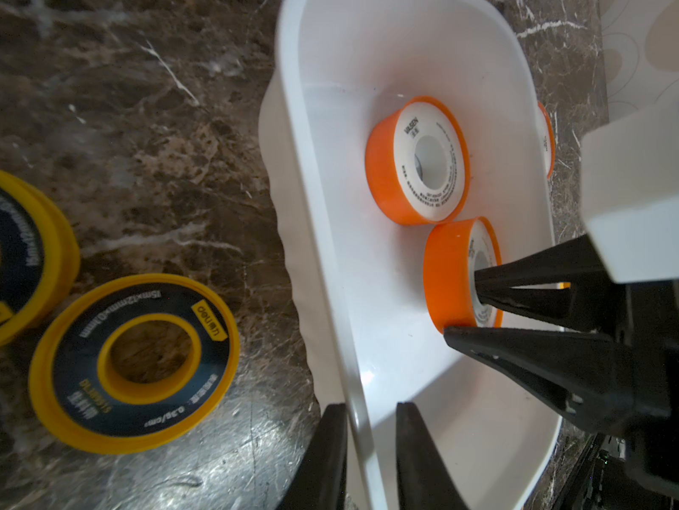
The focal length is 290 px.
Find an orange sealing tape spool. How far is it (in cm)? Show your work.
Pixel: (448, 279)
Opposite edges: (456, 222), (468, 325)
Size in the image = sqrt((468 - 456)**2 + (325 - 222)**2) = 104 px
Real size ~ 5.5 cm
Distance from the camera = focal length * real size / size in the image = 290 * 5.5 / 104 = 15.3 cm
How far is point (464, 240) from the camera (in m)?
0.157
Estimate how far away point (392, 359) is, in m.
0.183
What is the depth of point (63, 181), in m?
0.099
